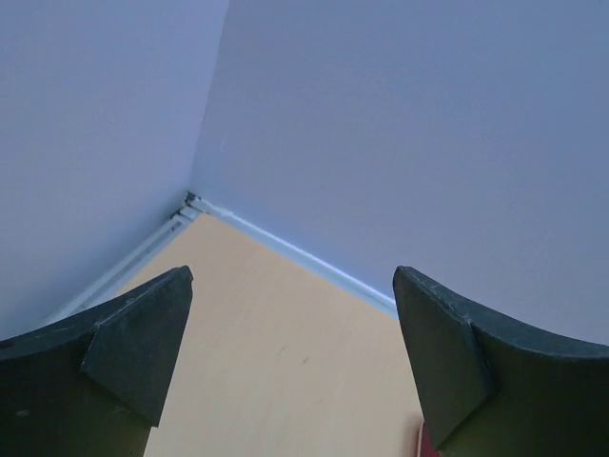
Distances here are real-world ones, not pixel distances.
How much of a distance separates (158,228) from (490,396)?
1.964 feet

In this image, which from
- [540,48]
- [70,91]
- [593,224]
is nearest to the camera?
[70,91]

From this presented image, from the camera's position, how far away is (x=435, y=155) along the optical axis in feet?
1.58

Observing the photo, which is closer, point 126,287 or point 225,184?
point 126,287

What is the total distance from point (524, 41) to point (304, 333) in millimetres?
436

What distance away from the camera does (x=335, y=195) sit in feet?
1.86

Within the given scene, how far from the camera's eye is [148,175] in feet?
1.65

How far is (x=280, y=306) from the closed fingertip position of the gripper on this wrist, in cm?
40.6

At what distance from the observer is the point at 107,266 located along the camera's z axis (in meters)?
0.50

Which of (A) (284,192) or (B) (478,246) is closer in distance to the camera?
(B) (478,246)

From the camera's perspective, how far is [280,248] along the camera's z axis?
635 millimetres

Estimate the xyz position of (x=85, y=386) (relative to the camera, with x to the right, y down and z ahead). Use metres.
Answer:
(-0.047, 0.032, 0.079)

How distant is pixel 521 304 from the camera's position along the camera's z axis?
0.56 meters

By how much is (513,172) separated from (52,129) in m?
0.50

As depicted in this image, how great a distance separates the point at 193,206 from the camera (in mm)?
635

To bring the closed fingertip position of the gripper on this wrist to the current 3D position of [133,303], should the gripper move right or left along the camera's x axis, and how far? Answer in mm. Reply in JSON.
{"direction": "left", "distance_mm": 43}

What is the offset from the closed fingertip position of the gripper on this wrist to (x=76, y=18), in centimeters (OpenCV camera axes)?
(-17.1, -18.1, 13.3)

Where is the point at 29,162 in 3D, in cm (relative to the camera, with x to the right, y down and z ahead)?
(-23.4, -6.0, 31.1)

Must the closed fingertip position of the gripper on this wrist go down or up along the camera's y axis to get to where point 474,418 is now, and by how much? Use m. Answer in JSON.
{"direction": "down", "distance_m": 0.024}

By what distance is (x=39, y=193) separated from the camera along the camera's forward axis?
1.106ft

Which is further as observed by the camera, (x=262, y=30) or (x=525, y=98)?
(x=262, y=30)

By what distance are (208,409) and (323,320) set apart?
21.2 centimetres

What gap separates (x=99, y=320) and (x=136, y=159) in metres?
0.41

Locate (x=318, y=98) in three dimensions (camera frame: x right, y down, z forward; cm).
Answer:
(1.5, -17.9, 49.1)

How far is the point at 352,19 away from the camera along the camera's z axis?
16.77 inches

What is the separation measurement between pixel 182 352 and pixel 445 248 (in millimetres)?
391

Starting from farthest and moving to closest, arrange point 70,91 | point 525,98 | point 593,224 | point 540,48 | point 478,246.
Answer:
point 478,246 → point 593,224 → point 525,98 → point 540,48 → point 70,91
